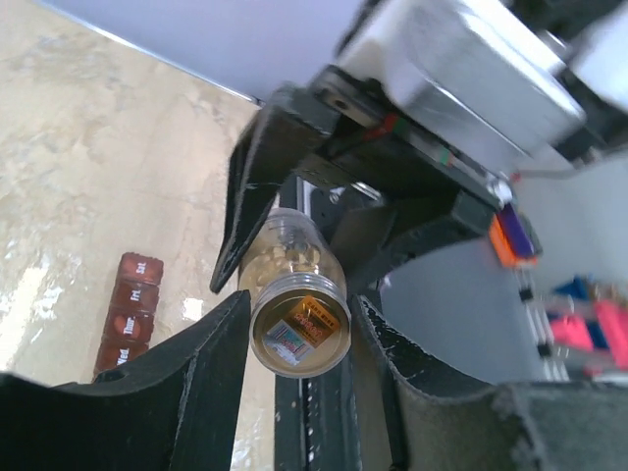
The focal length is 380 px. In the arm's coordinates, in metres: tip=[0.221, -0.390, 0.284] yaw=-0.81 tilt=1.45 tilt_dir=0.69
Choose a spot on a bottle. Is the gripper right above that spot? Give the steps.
Bottle: pixel (299, 334)
Going straight down, the gripper lands at: (299, 301)
Gap right in the image ~ 0.002 m
Gap up in the image ~ -0.012 m
Image right, in the arm's axes = (cos(yaw), sin(yaw)) = (cos(-0.81), sin(-0.81)) = (0.689, -0.724)
Image up, in the arm's axes = (-sin(yaw), cos(yaw)) = (0.724, 0.689)
Move = gap right * image right + gap up * image up = 0.002 * (0.689, -0.724) + (-0.012) * (0.724, 0.689) = (-0.007, -0.010) m
Goal = tip + move = (0.221, -0.390) + (-0.007, -0.010) = (0.214, -0.400) m
Length of the move = sqrt((-0.007)**2 + (-0.010)**2) = 0.012 m
Lined up (within 0.02 m)? 0.012 < 0.02, so yes
